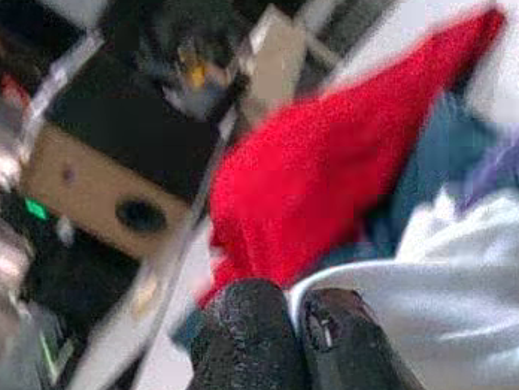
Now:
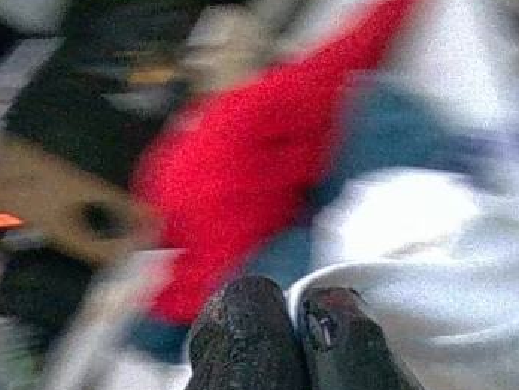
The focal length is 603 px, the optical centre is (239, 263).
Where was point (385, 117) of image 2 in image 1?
[454, 138]
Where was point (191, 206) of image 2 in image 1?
[252, 212]
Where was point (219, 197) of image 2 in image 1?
[282, 205]
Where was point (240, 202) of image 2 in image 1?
[303, 211]
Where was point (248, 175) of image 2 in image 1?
[312, 185]
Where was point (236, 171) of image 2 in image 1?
[300, 180]
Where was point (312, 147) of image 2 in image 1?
[377, 162]
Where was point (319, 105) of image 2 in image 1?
[386, 121]
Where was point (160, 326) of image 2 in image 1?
hidden
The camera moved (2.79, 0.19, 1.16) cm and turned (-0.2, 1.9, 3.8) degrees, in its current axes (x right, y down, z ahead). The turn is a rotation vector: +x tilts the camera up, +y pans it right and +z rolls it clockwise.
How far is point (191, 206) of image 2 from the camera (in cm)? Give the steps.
Same point in image 1: (252, 212)
Lens distortion: small
Corrected for the turn = (252, 212) rotated by (0.2, -1.9, -3.8) degrees = (229, 210)
Parallax in x = 229 − 191 = 38 px
Pixels from centre = 229 − 239 = -10 px
Depth = (focal length × move right − pixels from centre × move ahead) / parallax = (603 × 2.79 − (-10) × 1.16) / 38 = (1682.37 − (-11.6)) / 38 = 1693.97 / 38 = 44.6 cm
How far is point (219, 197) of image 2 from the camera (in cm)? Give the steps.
Same point in image 1: (282, 205)
Lens distortion: small
Corrected for the turn = (282, 205) rotated by (0.2, -1.9, -3.8) degrees = (258, 201)
Parallax in x = 258 − 219 = 39 px
Pixels from centre = 258 − 239 = 19 px
Depth = (focal length × move right − pixels from centre × move ahead) / parallax = (603 × 2.79 − 19 × 1.16) / 39 = (1682.37 − 22.04) / 39 = 1660.33 / 39 = 42.6 cm
